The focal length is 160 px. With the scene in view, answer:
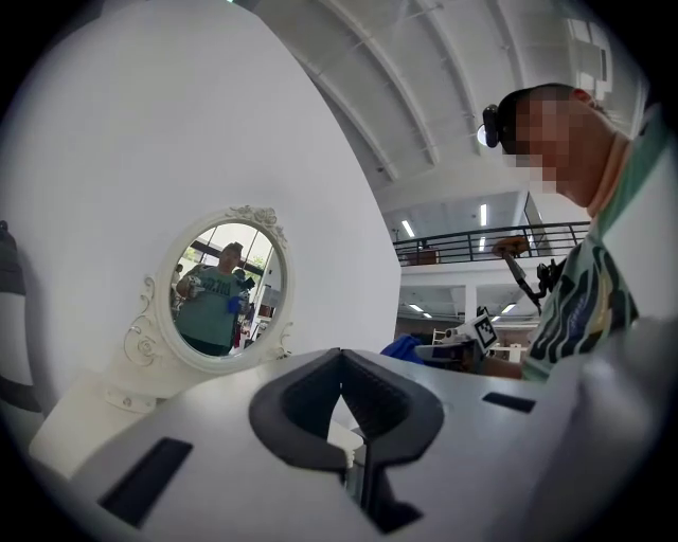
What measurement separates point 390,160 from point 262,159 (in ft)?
17.135

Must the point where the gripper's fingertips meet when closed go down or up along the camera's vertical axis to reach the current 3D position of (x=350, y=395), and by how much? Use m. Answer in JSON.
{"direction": "down", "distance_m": 0.031}

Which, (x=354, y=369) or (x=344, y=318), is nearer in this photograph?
(x=354, y=369)

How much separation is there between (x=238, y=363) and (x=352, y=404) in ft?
2.214

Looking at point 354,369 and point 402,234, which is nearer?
point 354,369

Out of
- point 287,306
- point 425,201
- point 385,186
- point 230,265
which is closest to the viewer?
point 230,265

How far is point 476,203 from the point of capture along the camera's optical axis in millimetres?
4088

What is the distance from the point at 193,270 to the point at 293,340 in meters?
0.544

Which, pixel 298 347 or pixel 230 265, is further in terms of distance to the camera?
pixel 298 347

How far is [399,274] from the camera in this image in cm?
205.8

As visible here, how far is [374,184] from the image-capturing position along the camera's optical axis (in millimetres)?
5419

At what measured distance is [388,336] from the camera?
163.5 cm

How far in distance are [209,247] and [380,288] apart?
1.418 m

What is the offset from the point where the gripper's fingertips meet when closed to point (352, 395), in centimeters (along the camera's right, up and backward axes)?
(0.1, -2.9, 2.0)

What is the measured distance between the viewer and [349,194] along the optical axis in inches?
49.69

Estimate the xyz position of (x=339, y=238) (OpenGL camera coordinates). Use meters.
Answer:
(0.001, 0.232, -1.107)

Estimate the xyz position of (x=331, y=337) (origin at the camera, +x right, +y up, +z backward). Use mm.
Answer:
(-52, -409, -954)

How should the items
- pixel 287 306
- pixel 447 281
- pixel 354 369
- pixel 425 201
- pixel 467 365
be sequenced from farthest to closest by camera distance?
pixel 425 201, pixel 447 281, pixel 287 306, pixel 467 365, pixel 354 369

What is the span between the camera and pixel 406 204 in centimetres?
481.7

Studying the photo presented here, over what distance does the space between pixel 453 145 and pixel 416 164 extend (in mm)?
1346

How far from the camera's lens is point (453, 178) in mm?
4033

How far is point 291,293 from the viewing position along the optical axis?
0.761 m

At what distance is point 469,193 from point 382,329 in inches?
207.45

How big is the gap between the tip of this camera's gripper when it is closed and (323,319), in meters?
0.849

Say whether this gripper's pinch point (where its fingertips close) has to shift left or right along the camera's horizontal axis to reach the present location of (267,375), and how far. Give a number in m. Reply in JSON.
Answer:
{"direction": "left", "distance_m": 0.045}

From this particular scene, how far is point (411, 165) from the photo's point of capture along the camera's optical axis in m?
4.373

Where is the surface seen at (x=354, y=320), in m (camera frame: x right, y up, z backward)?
(0.112, -0.363, -1.161)
